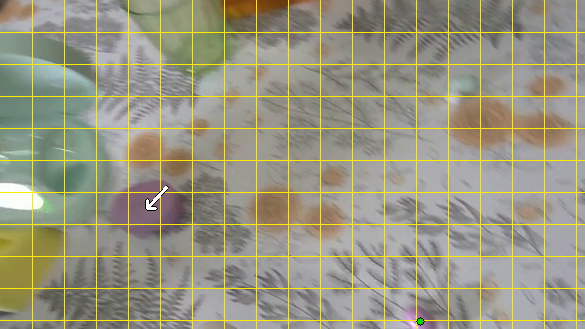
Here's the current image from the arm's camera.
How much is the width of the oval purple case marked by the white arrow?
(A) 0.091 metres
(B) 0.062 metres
(B) 0.062 metres
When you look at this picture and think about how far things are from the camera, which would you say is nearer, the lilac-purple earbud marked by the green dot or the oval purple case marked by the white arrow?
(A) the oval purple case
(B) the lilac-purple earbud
(B) the lilac-purple earbud
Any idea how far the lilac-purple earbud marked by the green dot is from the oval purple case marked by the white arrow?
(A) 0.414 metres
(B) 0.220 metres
(B) 0.220 metres
